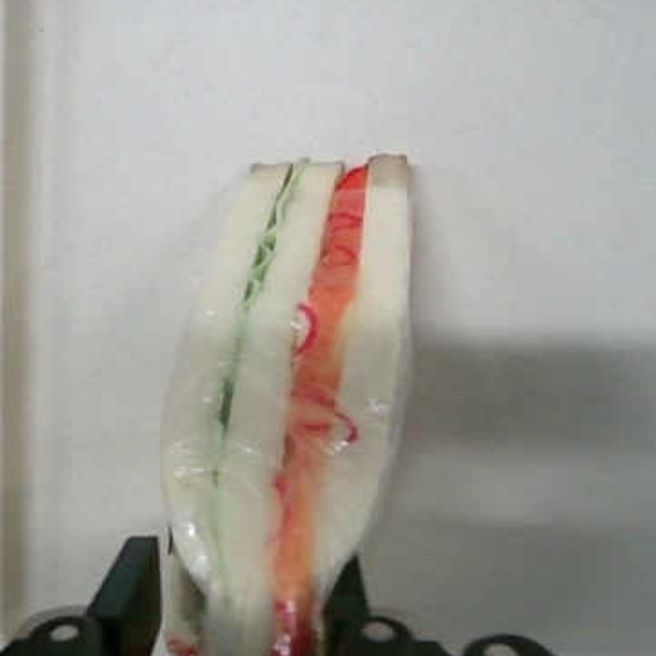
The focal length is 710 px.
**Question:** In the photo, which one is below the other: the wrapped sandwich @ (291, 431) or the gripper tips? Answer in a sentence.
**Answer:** In the photo, the gripper tips are below the wrapped sandwich @ (291, 431).

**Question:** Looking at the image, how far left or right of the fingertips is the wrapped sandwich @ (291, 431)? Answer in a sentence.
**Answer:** To line the gripper up with the wrapped sandwich @ (291, 431), it needs to move 0.011 m right.

